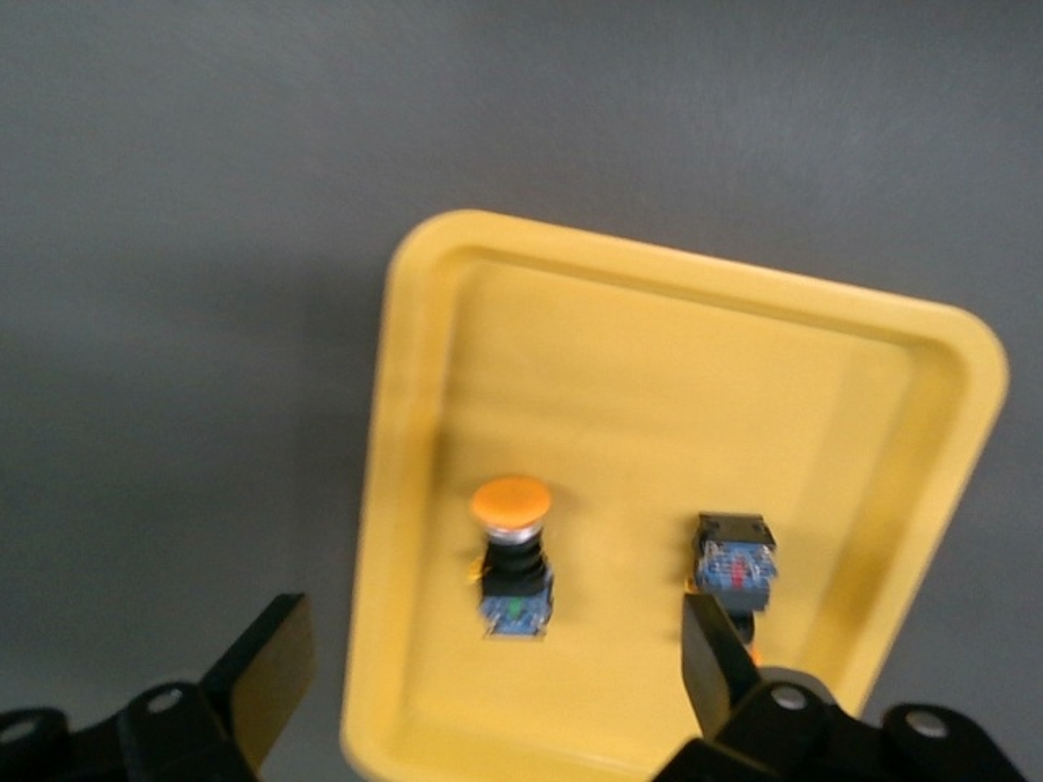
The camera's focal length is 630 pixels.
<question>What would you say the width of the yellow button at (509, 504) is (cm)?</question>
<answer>Roughly 3.8 centimetres.</answer>
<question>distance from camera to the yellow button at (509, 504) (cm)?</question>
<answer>Roughly 30.7 centimetres.</answer>
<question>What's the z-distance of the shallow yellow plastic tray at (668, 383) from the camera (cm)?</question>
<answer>Roughly 30.5 centimetres.</answer>
